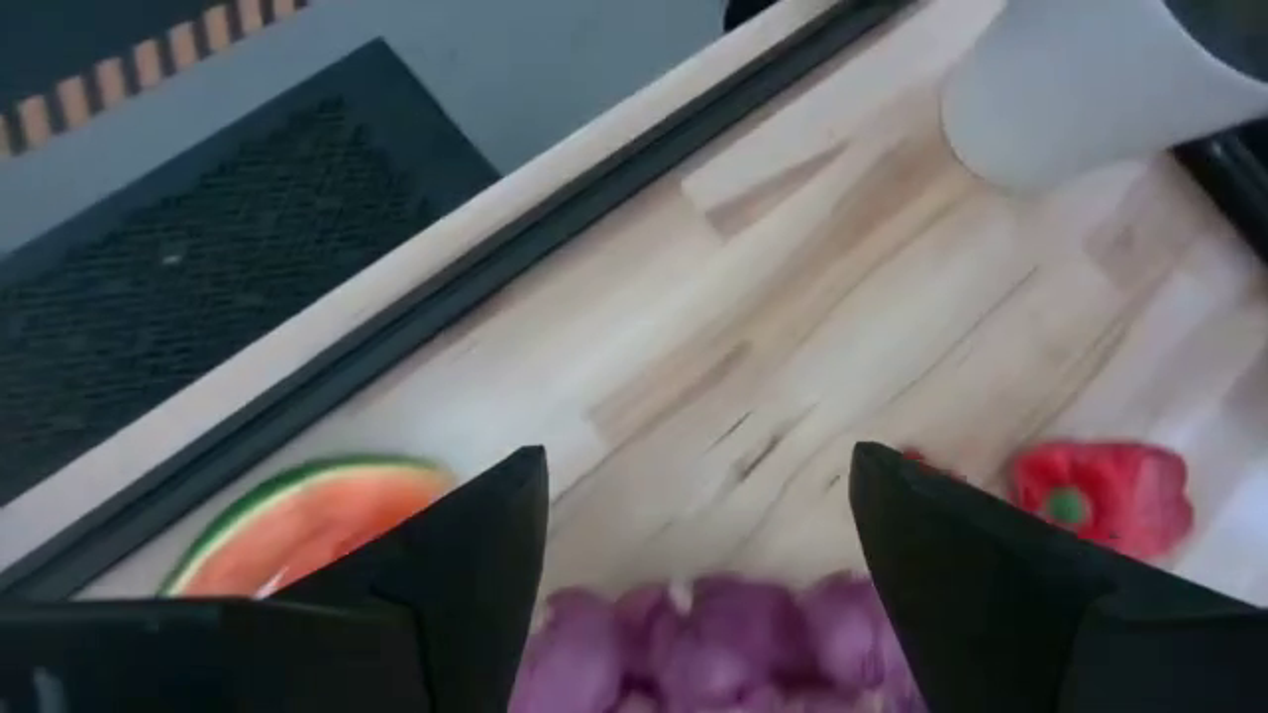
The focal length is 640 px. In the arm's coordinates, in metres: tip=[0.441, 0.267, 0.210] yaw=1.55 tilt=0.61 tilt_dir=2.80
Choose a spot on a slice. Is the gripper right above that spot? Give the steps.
Slice: at (298, 525)
Where the gripper would land: (568, 498)
Error right in the image ≈ -0.109 m
Error up in the image ≈ -0.012 m
Image right, in the arm's axes = (cos(yaw), sin(yaw)) = (cos(1.55), sin(1.55)) = (0.021, 1.000)
Image up, in the arm's axes = (-sin(yaw), cos(yaw)) = (-1.000, 0.021)
Move = error right × image right + error up × image up = -0.109 × (0.021, 1.000) + (-0.012) × (-1.000, 0.021) = (0.010, -0.109) m
Goal = tip + move = (0.441, 0.267) + (0.010, -0.109) = (0.451, 0.158) m
Length of the move = √(0.010² + (-0.109)²) = 0.109 m
Lined up (within 0.02 m)? 0.109 ≥ 0.02, so no
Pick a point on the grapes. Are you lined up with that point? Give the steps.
Grapes: at (692, 634)
Where the gripper would land: (568, 498)
Error right in the image ≈ 0.040 m
Error up in the image ≈ -0.051 m
Image right, in the arm's axes = (cos(yaw), sin(yaw)) = (cos(1.55), sin(1.55)) = (0.021, 1.000)
Image up, in the arm's axes = (-sin(yaw), cos(yaw)) = (-1.000, 0.021)
Move = error right × image right + error up × image up = 0.040 × (0.021, 1.000) + (-0.051) × (-1.000, 0.021) = (0.052, 0.039) m
Goal = tip + move = (0.441, 0.267) + (0.052, 0.039) = (0.493, 0.306) m
Length of the move = √(0.052² + 0.039²) = 0.065 m
Lined up (within 0.02 m)? 0.065 ≥ 0.02, so no
